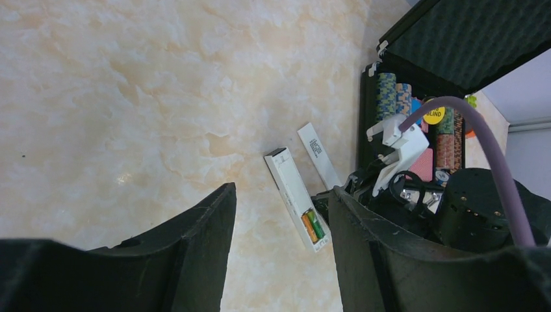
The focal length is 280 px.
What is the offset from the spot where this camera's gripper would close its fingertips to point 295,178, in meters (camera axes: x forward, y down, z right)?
(0.228, 0.011, 0.021)

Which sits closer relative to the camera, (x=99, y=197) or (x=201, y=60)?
(x=99, y=197)

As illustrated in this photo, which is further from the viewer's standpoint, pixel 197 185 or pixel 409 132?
pixel 197 185

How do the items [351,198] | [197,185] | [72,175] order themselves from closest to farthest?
[351,198] < [72,175] < [197,185]

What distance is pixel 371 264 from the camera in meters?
0.077

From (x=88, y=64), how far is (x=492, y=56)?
0.644 meters

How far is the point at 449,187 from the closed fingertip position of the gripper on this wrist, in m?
0.155

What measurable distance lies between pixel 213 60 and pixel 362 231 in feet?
1.043

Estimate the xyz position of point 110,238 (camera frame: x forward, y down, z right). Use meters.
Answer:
(0.280, 0.083, -0.171)

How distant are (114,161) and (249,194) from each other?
16.0cm

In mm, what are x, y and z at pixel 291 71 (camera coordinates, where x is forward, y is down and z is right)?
(413, -125, 17)

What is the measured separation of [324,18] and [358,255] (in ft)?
1.476

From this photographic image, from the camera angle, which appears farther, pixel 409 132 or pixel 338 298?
pixel 338 298

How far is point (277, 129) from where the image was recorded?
0.394 meters

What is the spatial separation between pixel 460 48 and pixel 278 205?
42.4cm

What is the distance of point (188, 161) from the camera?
32.6 cm

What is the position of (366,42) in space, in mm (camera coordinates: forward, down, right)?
(506, -205, 156)

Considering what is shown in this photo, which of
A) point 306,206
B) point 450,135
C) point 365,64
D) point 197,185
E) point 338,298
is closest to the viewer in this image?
point 197,185

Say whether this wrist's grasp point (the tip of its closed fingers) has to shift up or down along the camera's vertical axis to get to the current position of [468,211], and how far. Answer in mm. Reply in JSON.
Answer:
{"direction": "down", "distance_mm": 23}

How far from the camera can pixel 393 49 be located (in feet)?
1.510

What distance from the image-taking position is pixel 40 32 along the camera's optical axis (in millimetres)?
261

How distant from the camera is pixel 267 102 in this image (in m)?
0.388

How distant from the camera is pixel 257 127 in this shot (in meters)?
0.377

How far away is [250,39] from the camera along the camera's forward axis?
1.245ft

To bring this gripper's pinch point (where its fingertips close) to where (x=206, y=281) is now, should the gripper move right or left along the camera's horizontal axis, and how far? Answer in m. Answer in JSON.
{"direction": "left", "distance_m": 0.025}

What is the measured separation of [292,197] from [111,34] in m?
0.278

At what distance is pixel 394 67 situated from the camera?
0.478m
